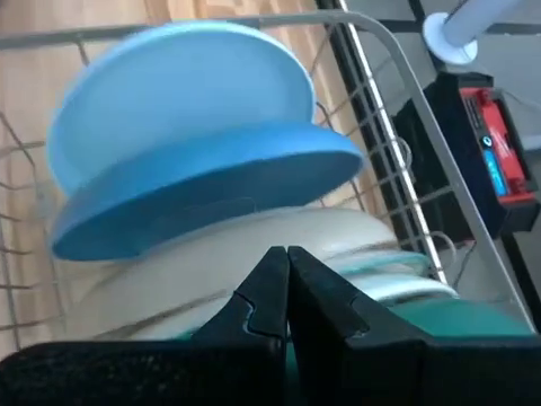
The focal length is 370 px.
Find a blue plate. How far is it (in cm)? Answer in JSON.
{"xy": [251, 156], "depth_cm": 14.8}
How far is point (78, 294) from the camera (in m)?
0.29
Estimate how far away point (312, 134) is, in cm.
16.1
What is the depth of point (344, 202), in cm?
36.7
